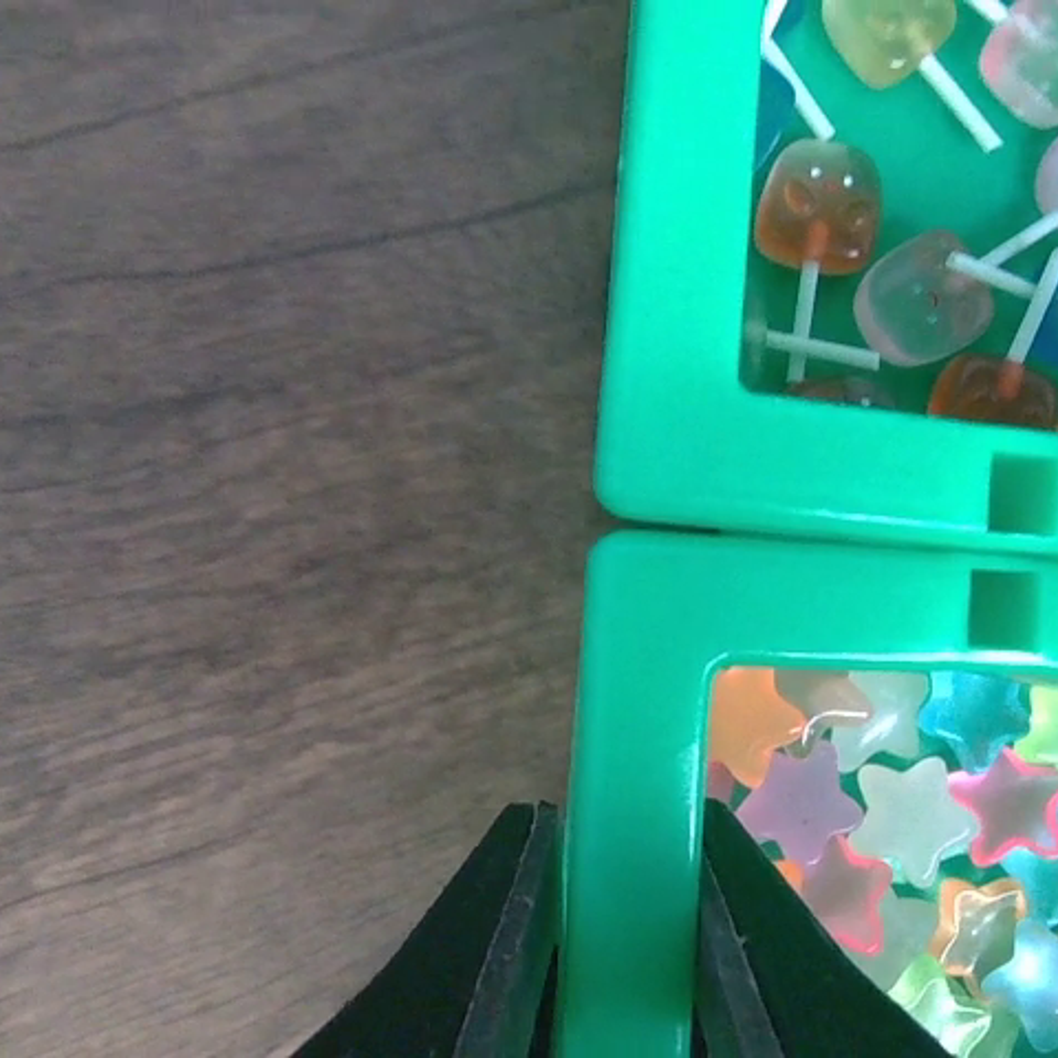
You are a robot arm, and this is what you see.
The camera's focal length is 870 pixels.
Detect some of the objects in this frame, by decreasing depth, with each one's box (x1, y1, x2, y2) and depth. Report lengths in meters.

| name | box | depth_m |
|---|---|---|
| star-shaped bead | [890, 954, 992, 1058] | 0.139 |
| star-shaped bead | [930, 877, 1027, 994] | 0.137 |
| star-shaped bead | [851, 756, 979, 888] | 0.135 |
| star-shaped bead | [802, 838, 893, 954] | 0.135 |
| star-shaped bead | [919, 670, 1029, 771] | 0.134 |
| star-shaped bead | [831, 670, 928, 771] | 0.131 |
| star-shaped bead | [736, 741, 862, 864] | 0.130 |
| star-shaped bead | [710, 668, 807, 787] | 0.126 |

